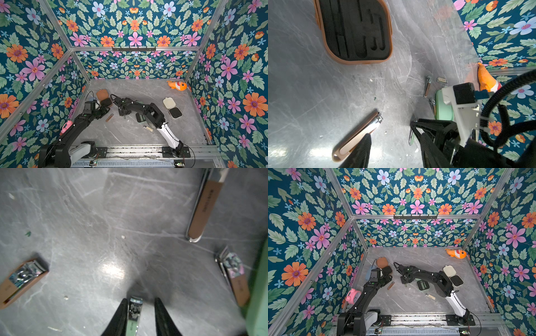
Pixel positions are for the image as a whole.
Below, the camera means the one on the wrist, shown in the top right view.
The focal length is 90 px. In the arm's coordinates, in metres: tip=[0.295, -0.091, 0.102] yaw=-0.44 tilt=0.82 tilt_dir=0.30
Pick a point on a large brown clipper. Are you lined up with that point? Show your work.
Large brown clipper: pixel (357, 135)
Spot straight below the gripper: (366, 117)
Gap right in the image: about -0.017 m
Gap up in the image: about -0.021 m
Image right, in the arm's axes = (cos(yaw), sin(yaw)) = (cos(-0.44), sin(-0.44)) = (0.905, -0.426)
Image up, in the arm's axes = (-sin(yaw), cos(yaw)) = (0.426, 0.905)
Move = gap right * image right + gap up * image up = -0.017 * (0.905, -0.426) + (-0.021) * (0.426, 0.905) = (-0.024, -0.012) m
Goal = tip + move = (0.295, -0.091) + (-0.024, -0.012) = (0.271, -0.103) m
Length of the move = sqrt((-0.024)^2 + (-0.012)^2) = 0.027 m
Lined up (within 0.02 m)? 0.027 >= 0.02, so no
